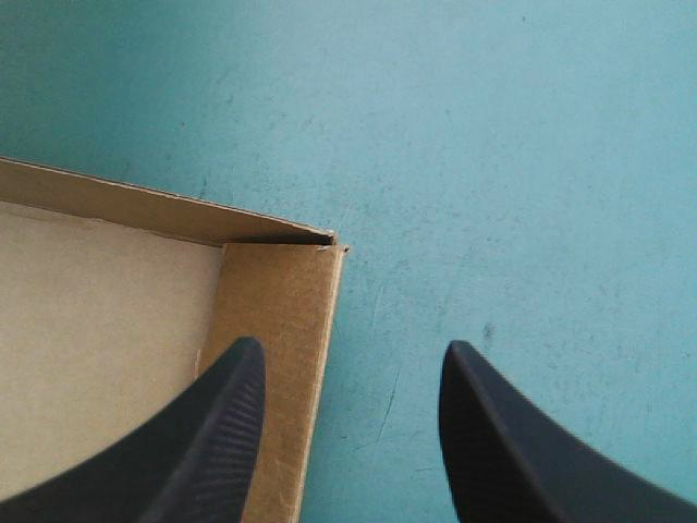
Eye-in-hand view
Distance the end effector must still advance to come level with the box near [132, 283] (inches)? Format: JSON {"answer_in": 7.3}
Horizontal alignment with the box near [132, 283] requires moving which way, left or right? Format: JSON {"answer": "left"}
